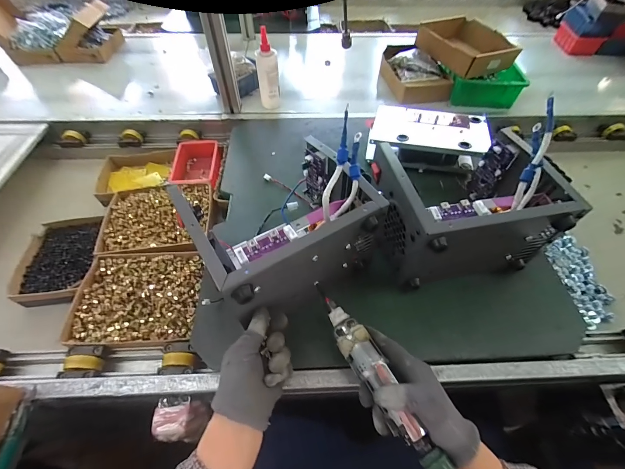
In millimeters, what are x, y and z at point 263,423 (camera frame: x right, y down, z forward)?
(-55, 212, 324)

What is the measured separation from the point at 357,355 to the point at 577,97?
4.190 ft

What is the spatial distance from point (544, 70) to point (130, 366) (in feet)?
5.226

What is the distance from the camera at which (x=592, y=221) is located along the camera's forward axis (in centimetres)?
66.4

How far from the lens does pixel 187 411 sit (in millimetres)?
386

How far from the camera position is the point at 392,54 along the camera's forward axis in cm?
82.4

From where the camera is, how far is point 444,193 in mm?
625

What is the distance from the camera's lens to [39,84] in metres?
0.931

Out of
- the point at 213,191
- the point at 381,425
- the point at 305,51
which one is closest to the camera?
the point at 381,425

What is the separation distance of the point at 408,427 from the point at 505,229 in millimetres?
321

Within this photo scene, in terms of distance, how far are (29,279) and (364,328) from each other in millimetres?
619

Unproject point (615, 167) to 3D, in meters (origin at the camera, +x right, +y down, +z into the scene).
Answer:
(0.725, -0.161, 0.682)

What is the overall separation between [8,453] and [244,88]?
0.800 metres

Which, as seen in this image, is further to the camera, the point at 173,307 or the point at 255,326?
the point at 173,307

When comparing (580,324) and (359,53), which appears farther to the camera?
(359,53)

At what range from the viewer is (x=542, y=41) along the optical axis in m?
1.133

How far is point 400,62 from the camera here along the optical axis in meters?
0.793

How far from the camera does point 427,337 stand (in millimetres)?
417

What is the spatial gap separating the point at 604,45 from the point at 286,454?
4.638ft

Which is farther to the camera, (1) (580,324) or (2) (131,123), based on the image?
(2) (131,123)

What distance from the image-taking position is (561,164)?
764 mm

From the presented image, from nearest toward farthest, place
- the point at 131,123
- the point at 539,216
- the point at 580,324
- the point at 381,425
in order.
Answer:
1. the point at 381,425
2. the point at 539,216
3. the point at 580,324
4. the point at 131,123

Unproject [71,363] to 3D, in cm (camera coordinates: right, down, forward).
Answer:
(-35.6, 19.0, 42.9)
